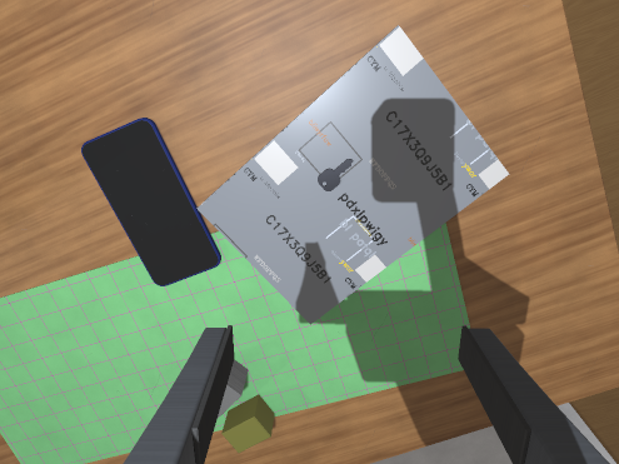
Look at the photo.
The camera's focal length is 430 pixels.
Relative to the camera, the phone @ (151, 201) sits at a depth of 426 mm.
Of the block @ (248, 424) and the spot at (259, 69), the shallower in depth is the spot at (259, 69).
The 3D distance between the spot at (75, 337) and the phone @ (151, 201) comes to 192 mm.
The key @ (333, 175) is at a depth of 393 mm.
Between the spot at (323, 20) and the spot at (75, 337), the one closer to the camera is the spot at (323, 20).
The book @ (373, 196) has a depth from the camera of 401 mm.
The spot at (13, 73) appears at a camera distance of 401 mm.
